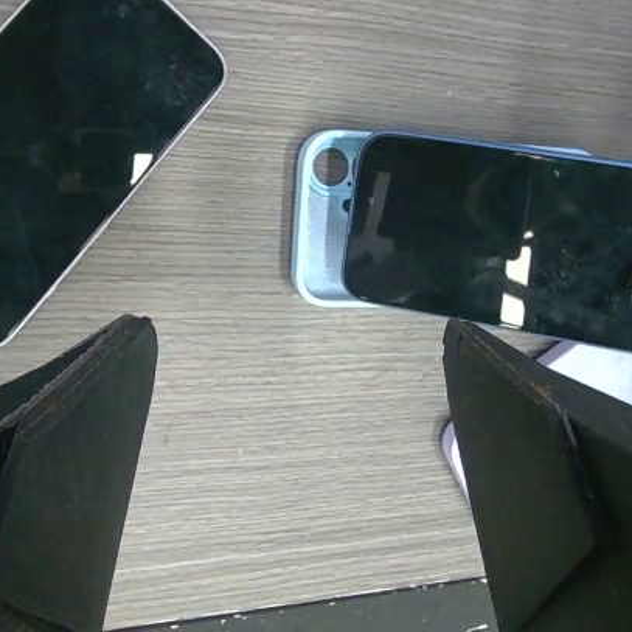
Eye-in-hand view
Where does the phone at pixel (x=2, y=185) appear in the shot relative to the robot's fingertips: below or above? Above
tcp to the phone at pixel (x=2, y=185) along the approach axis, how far 8.1cm
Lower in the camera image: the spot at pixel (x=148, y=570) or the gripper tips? The spot at pixel (x=148, y=570)
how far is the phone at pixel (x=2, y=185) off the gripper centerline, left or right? Left by 10.8cm
